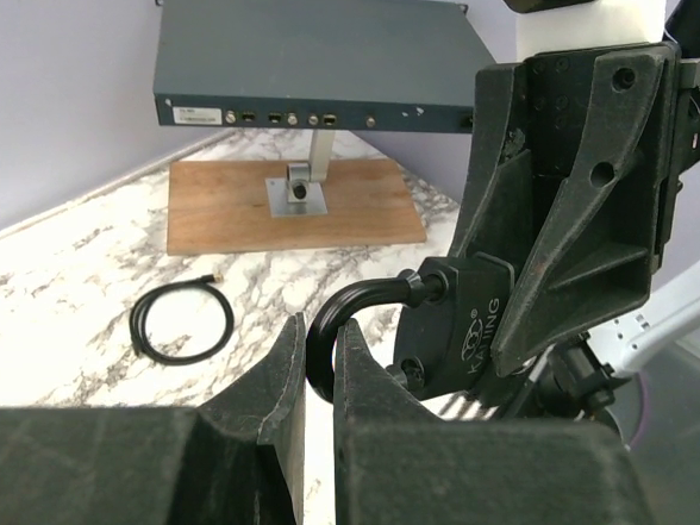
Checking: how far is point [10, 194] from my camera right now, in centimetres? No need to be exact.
69 cm.

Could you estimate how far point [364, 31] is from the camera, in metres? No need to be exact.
0.64 m or so.

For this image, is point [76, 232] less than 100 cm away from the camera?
yes

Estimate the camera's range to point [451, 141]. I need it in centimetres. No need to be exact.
Looks like 91 cm.

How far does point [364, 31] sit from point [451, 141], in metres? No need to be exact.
It comes to 0.33 m.

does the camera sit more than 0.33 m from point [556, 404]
yes

